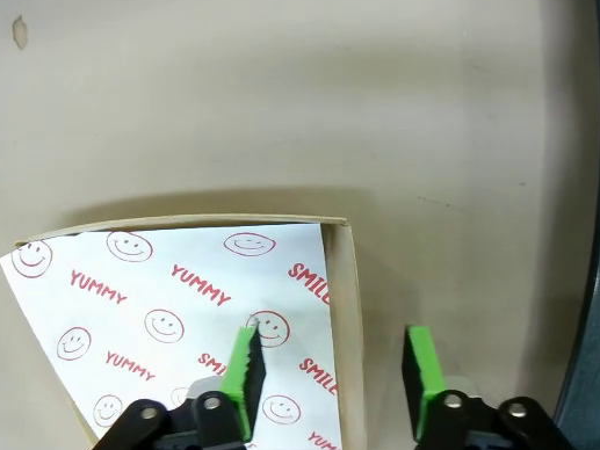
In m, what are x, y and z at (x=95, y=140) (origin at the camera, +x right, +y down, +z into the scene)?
(-0.083, -0.034, 0.156)

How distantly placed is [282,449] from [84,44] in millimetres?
204

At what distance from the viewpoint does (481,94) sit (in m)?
0.131

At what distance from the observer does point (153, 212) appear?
0.529 ft

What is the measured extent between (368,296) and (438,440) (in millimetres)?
81

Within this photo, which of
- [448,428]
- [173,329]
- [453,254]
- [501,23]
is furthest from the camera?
[173,329]

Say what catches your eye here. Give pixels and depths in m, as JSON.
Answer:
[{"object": "empty paper-lined box", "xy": [185, 305], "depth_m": 0.164}]

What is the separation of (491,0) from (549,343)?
13.9cm

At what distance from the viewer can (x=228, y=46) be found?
139 millimetres

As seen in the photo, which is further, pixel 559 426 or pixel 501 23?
pixel 559 426

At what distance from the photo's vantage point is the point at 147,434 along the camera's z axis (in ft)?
0.275

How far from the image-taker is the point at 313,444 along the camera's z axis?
184mm

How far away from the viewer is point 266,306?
0.541ft

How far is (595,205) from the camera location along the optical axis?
133mm

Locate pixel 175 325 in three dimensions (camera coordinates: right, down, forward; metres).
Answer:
(-0.052, 0.042, 0.169)

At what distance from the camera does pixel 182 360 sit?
177mm

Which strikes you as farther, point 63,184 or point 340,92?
point 63,184

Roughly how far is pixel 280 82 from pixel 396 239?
0.227 feet
